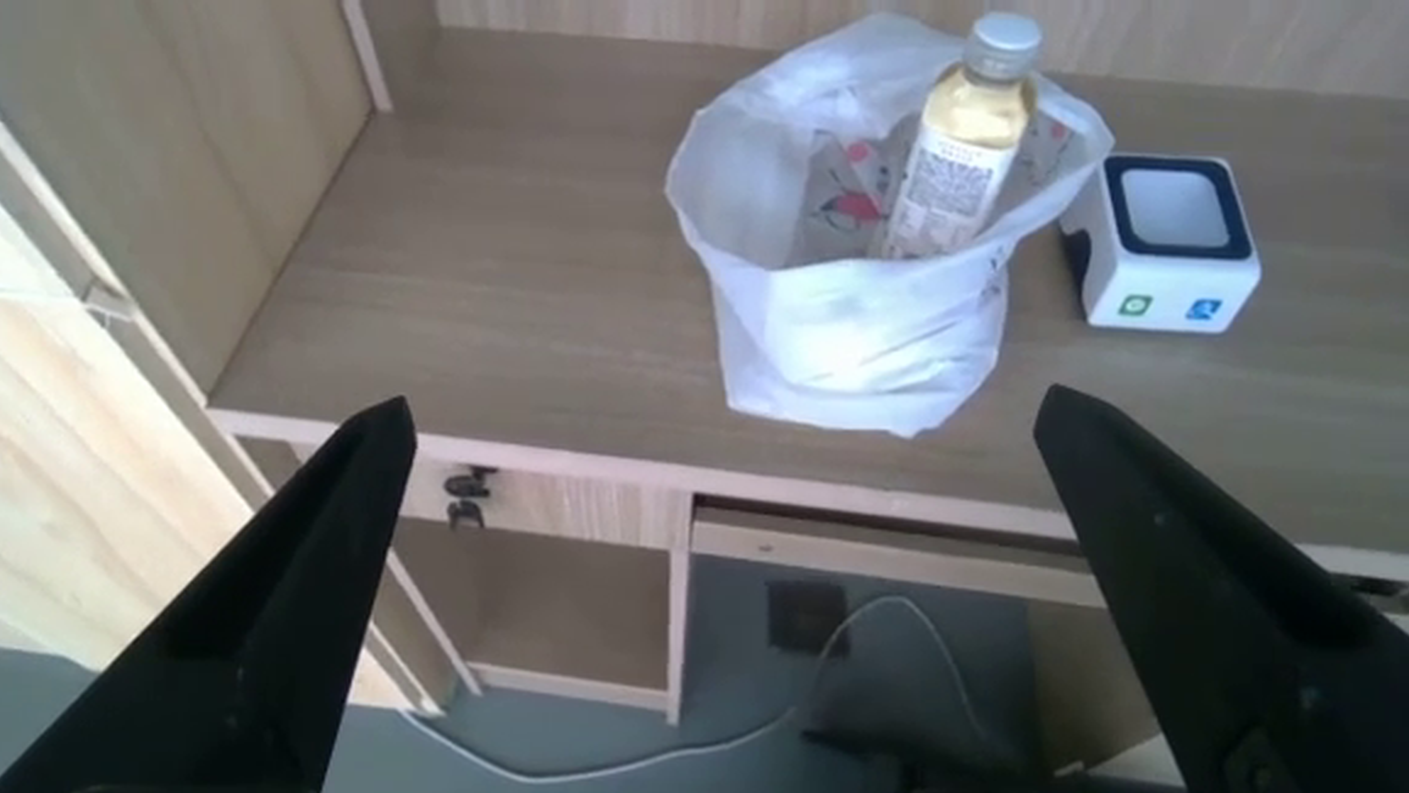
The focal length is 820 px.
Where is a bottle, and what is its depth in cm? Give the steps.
Pixel: (980, 96)
Endpoints: (921, 124), (1012, 158)
Span in the image = √((1012 − 921)² + (158 − 124)²) = 97 px
Actual span ≈ 5.7 cm
Depth = focal length × actual span / span in the image = 820 × 5.7 / 97 = 48.2 cm
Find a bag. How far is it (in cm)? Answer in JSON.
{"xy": [855, 337], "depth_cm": 45.2}
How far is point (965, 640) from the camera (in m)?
1.165
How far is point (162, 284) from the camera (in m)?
0.471
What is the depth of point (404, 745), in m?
1.093
